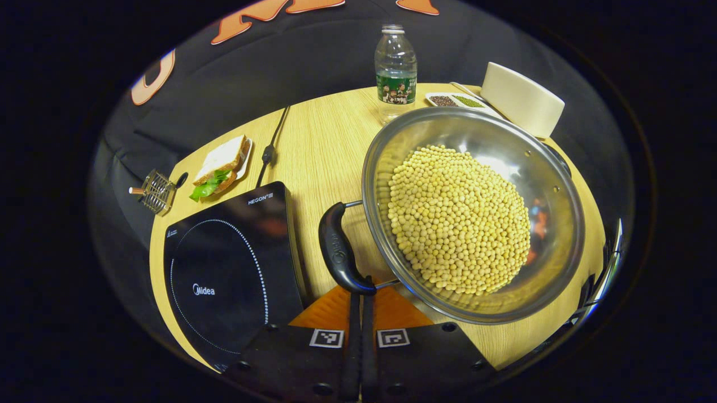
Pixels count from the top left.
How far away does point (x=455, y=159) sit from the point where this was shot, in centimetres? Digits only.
20.2
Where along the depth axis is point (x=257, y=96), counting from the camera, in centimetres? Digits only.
36.4
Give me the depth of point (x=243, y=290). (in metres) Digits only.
0.119
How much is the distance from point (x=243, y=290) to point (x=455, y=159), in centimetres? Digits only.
28.9
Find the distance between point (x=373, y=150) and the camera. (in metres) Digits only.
0.150
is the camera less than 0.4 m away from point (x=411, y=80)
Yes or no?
yes
